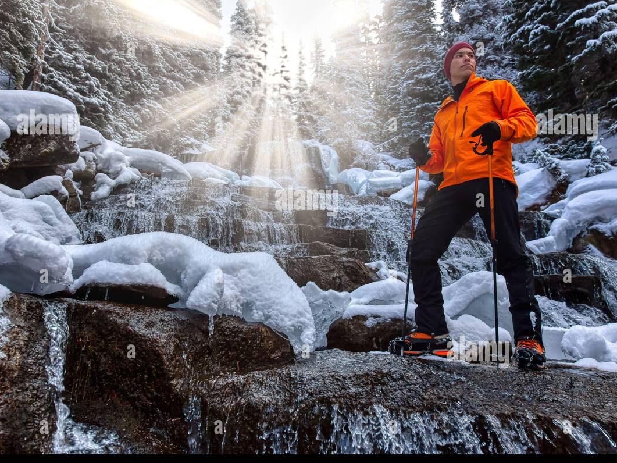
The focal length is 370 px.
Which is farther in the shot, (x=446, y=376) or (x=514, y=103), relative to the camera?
(x=514, y=103)

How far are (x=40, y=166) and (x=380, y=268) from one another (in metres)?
7.76

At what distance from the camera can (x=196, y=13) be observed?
1189 inches

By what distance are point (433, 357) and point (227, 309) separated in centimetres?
166

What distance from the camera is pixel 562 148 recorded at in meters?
14.4

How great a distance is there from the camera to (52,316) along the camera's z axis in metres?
2.50

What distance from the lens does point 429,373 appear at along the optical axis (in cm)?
251

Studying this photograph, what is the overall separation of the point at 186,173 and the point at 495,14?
70.3 ft

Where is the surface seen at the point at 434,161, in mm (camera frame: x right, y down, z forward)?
(1212, -673, 3563)

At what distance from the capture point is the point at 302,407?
7.03 feet

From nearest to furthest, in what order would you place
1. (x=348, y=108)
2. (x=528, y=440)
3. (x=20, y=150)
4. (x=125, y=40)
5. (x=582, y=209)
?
(x=528, y=440)
(x=20, y=150)
(x=582, y=209)
(x=125, y=40)
(x=348, y=108)

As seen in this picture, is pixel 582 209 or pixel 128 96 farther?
pixel 128 96

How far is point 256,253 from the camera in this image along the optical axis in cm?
332

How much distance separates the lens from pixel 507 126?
2850 millimetres

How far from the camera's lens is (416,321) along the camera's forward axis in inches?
121

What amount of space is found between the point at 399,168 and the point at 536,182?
47.9ft

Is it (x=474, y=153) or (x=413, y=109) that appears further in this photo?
(x=413, y=109)

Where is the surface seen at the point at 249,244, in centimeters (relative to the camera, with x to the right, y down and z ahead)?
(-143, 30, 903)

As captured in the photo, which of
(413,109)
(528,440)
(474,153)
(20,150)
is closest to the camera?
(528,440)

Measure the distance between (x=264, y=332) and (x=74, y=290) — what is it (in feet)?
4.98

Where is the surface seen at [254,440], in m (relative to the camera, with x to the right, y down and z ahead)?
(-0.30, 1.18, 2.10)

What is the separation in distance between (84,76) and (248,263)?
16.9 m

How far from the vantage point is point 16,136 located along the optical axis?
7.14 meters
